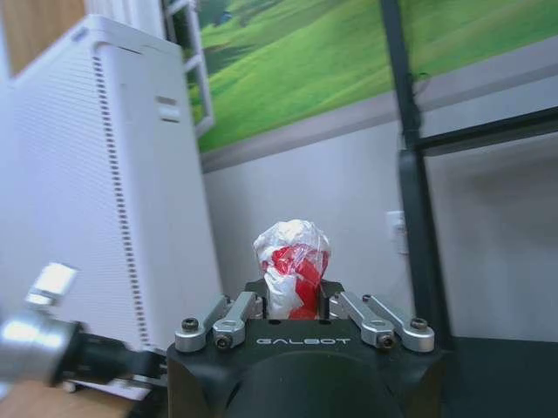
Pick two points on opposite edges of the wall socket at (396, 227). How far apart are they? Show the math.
Actual span ≈ 12.5 cm
Edge pixels: (395, 210), (399, 254)
Span in the image = √((399 − 395)² + (254 − 210)²) = 44 px
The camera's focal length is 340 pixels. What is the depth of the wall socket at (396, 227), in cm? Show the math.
Distance = focal length × actual span ÷ span in the image = 340 × 12.5 ÷ 44 = 96.6 cm
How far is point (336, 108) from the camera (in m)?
1.053
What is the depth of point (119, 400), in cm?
102.9
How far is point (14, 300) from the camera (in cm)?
140.6
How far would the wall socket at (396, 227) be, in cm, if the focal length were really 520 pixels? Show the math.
Distance = focal length × actual span ÷ span in the image = 520 × 12.5 ÷ 44 = 147.7 cm
